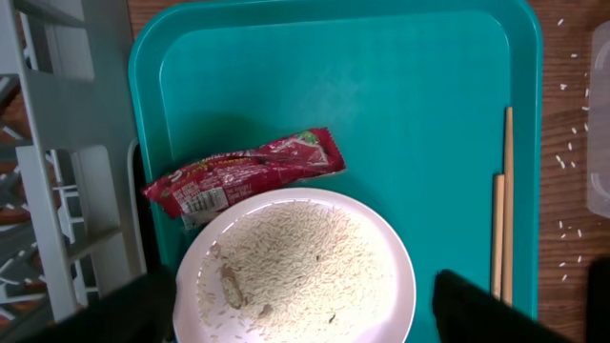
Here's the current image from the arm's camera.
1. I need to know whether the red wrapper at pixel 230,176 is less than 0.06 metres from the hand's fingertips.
No.
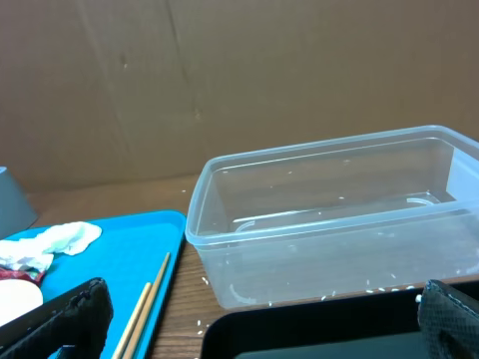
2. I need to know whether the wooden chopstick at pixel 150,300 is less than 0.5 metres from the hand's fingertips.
Yes.
